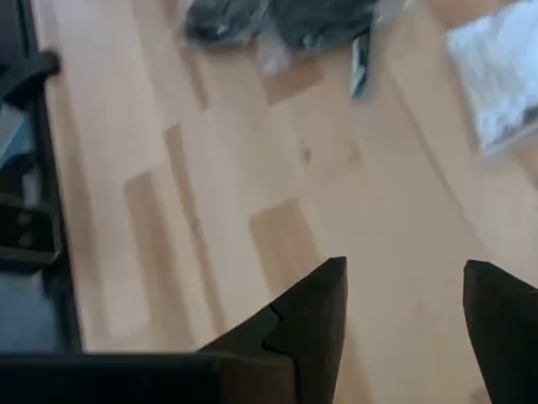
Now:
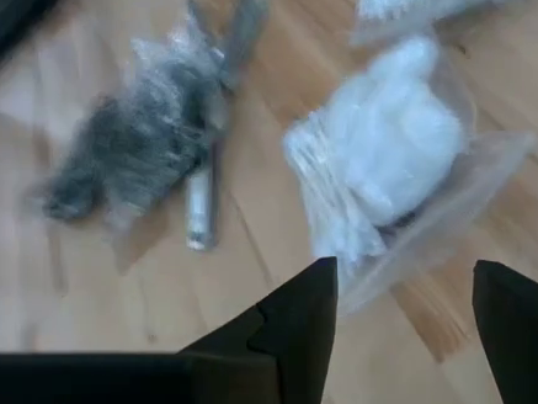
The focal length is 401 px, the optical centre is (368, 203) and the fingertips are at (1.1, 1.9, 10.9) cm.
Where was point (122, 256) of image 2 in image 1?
[272, 92]
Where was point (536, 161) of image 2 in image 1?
out of view
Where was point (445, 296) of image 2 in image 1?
out of view
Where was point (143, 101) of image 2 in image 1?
out of view
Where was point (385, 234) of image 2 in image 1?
[529, 116]
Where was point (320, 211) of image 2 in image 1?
[483, 93]
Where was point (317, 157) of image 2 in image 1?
[485, 52]
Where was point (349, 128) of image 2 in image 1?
[518, 37]
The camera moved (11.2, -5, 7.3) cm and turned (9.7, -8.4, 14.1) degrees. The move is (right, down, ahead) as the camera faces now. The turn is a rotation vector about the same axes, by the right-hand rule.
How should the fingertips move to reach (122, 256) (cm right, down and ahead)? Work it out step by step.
Same point in image 1: (272, 92)
Lens distortion: small
Corrected for the turn = (272, 92) rotated by (-9.7, 8.4, -14.1) degrees = (319, 182)
Shift in x = 319 - 122 = 197 px
Pixels from centre = 319 - 368 = -49 px
Depth = (focal length * move right - pixels from centre * move ahead) / shift = (401 * 11.2 - (-49) * 7.3) / 197 = (4491.2 - (-357.7)) / 197 = 4848.9 / 197 = 24.6 cm
Right of the camera: about -15.3 cm
Down from the camera: about 3.3 cm
Offset = (right, down, depth) - fingertips = (-15.3, 3.3, 24.6) - (1.1, 1.9, 10.9) = (-16.4, 1.4, 13.7) cm
Between the fingers? no
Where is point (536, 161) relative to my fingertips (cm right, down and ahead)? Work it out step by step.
Same point in image 1: out of view, so can't triangulate
Depth by eye: about 15.4 cm
Right of the camera = (x - centre x) * depth / focal length = (536 - 368) * 15.4 / 401 = 6.5 cm
Down from the camera = (y - centre y) * depth / focal length = (161 - 203) * 15.4 / 401 = -1.6 cm
Offset = (right, down, depth) - fingertips = (6.5, -1.6, 15.4) - (1.1, 1.9, 10.9) = (5.4, -3.5, 4.5) cm
Between the fingers? no
